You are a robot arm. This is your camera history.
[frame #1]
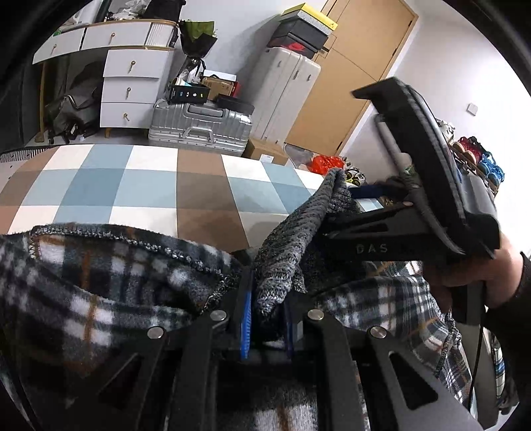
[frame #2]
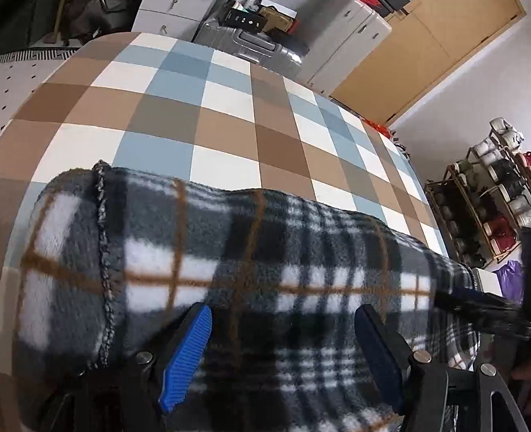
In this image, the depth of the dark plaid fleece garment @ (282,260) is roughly 11.1 centimeters.
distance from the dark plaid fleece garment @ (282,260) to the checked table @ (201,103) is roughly 20.1 centimeters
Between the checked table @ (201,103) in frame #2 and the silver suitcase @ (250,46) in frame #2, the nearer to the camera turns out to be the checked table.
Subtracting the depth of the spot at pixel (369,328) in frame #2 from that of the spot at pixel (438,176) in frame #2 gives 146.4 centimeters.
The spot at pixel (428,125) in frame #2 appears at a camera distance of 167.1 centimeters.
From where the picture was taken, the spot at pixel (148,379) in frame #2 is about 5.8 centimeters away.
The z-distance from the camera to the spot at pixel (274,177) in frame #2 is 22.6 centimeters.
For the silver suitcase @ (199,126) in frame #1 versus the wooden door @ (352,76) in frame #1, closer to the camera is the silver suitcase.
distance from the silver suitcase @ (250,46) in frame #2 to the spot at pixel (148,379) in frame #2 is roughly 102.4 centimeters
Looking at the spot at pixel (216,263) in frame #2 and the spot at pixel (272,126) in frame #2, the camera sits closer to the spot at pixel (216,263) in frame #2.
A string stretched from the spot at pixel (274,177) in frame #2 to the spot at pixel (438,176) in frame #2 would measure 188.1 centimeters.
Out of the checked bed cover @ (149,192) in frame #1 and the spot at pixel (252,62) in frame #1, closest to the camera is the checked bed cover @ (149,192) in frame #1.
